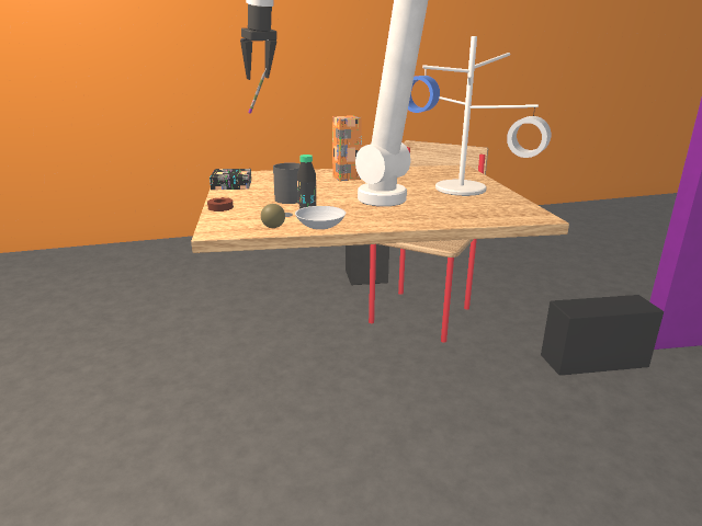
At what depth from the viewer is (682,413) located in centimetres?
198.6

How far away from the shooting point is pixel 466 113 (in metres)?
1.450

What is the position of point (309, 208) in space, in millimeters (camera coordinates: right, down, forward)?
(-99, -131, 1252)

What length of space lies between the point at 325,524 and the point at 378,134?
1116mm

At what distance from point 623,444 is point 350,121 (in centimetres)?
145.8

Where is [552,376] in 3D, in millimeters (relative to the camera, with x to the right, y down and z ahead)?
(853, 481, 2206)

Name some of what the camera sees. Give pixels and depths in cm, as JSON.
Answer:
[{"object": "mug", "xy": [285, 183], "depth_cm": 136.8}, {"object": "ball", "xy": [272, 216], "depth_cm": 116.7}]

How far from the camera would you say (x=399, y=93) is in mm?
1265

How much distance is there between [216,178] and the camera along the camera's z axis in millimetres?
1506

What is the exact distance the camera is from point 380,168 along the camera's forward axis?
133.1 centimetres

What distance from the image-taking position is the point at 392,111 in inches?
50.60

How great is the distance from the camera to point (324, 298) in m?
2.873

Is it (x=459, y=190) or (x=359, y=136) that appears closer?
(x=459, y=190)

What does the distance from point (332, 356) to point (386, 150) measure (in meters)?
1.239

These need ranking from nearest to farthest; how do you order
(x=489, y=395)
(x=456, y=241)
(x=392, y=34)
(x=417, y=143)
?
(x=392, y=34)
(x=489, y=395)
(x=456, y=241)
(x=417, y=143)

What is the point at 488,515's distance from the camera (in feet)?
5.077

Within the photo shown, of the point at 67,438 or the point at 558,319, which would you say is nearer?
the point at 67,438

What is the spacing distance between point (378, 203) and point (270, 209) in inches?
12.72
